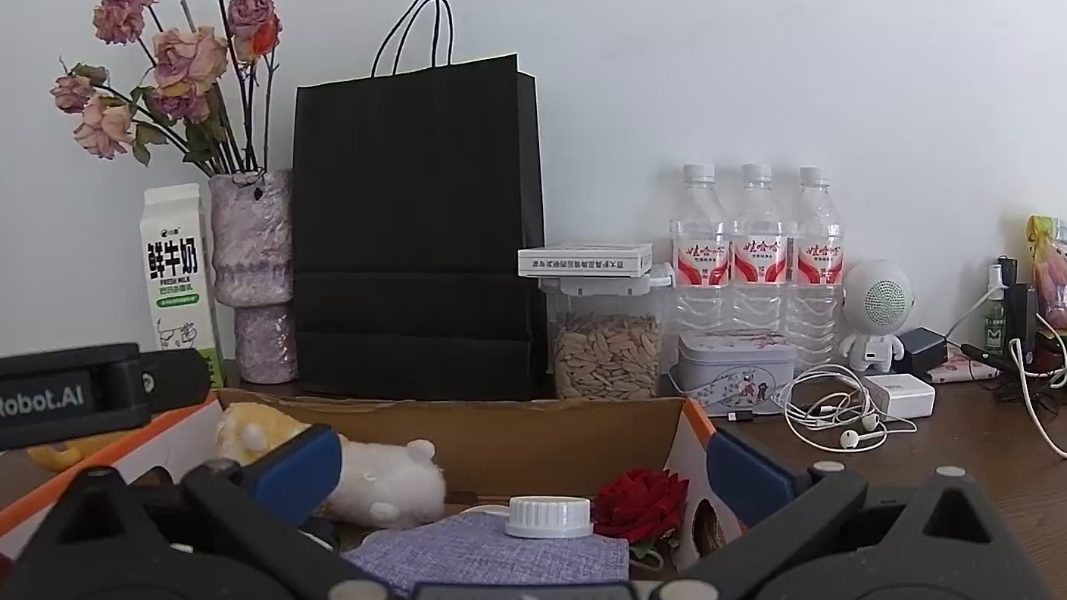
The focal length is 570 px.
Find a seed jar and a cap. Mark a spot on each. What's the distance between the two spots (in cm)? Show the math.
Seed jar: at (606, 342), depth ≈ 49.7 cm
Cap: at (550, 516), depth ≈ 23.5 cm
Gap in the image plane ≈ 8.3 cm
Depth gap = 49.7 − 23.5 = 26.2 cm
Straight-line distance = √(gap in the image plane² + depth gap²) = √(8.3² + 26.2²) = 27.5 cm
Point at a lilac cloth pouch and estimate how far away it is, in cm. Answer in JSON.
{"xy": [495, 554], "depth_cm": 19.5}
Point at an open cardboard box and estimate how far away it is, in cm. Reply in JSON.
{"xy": [571, 433], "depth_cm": 33.5}
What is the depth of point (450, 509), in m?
0.335
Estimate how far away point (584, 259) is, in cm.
44.1
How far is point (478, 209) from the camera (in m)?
0.505
